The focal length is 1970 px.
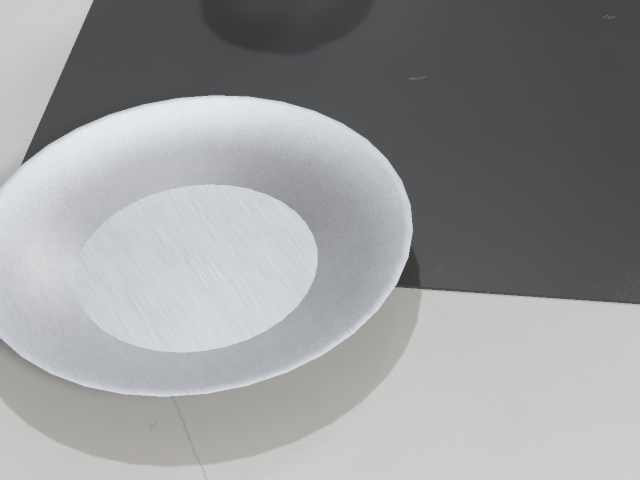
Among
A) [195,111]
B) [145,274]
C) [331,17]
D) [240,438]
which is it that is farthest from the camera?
[331,17]

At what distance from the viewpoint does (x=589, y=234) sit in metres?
0.662

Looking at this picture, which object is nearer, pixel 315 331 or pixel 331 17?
pixel 315 331

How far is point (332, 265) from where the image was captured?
649 millimetres

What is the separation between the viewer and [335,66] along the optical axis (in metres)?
0.740

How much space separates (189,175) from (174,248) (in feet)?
0.117

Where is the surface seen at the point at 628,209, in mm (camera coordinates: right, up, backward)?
(105, 10, -669)

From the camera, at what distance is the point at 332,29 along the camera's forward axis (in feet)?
2.486

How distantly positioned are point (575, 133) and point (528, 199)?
0.128 feet

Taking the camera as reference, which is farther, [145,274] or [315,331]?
[145,274]

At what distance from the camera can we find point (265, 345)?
2.035ft

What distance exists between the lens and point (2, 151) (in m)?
0.720

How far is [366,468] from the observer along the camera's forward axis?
594mm

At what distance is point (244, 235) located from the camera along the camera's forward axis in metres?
0.668

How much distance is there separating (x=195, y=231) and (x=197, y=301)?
0.034m

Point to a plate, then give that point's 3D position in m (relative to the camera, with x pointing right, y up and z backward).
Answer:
(197, 245), at (-0.041, -0.002, -0.666)

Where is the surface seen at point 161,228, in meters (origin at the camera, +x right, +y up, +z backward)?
(-0.054, 0.004, -0.674)

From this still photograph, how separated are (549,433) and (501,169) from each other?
0.405 feet
